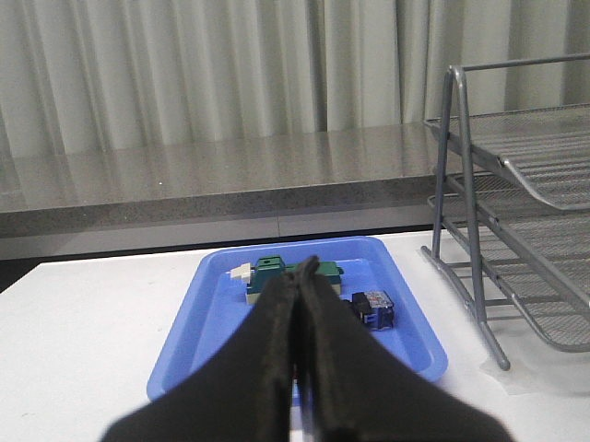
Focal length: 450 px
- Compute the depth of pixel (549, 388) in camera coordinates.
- It's about 385 mm away.
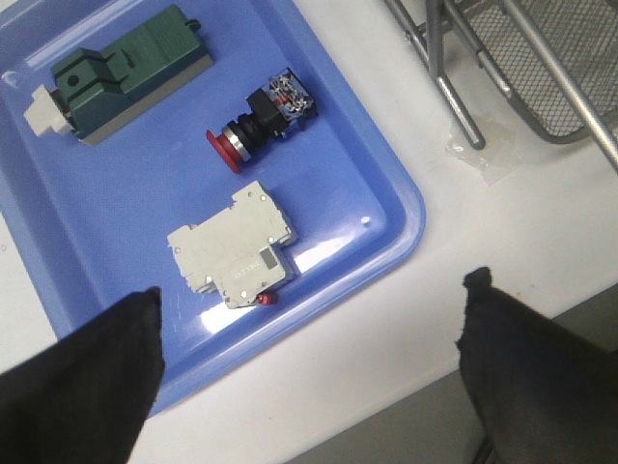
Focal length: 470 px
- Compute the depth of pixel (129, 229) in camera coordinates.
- It's about 359 mm away.
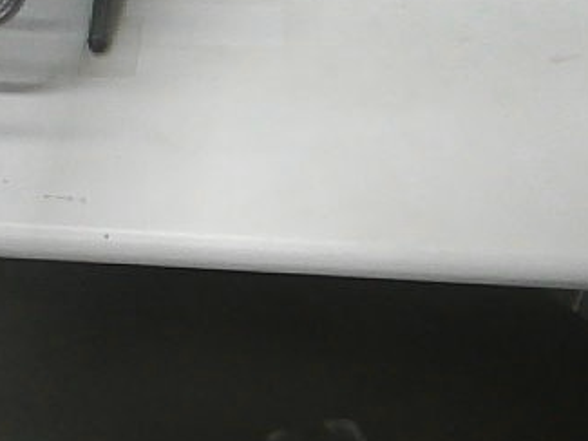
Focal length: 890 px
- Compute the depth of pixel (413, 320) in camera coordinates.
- It's about 1180 mm away.
